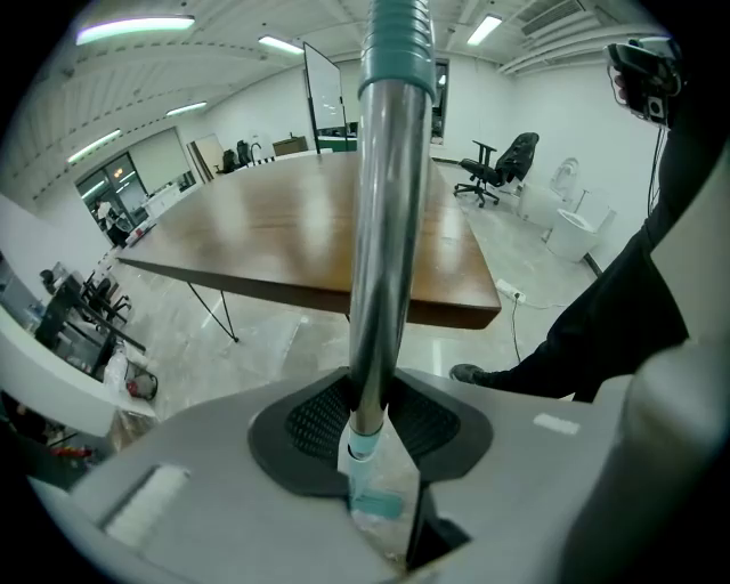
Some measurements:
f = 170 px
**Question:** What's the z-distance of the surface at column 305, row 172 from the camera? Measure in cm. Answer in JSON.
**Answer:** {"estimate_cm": 33}

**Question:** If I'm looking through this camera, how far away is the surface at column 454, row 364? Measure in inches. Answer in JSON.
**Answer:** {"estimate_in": 29}

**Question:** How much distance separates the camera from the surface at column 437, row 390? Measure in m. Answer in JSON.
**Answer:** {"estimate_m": 0.07}

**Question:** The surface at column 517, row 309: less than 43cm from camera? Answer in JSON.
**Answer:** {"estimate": false}

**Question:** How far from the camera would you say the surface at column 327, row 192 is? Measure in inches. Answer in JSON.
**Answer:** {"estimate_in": 9}

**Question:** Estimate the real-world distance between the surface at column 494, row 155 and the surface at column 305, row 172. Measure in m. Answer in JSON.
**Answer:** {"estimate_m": 4.99}

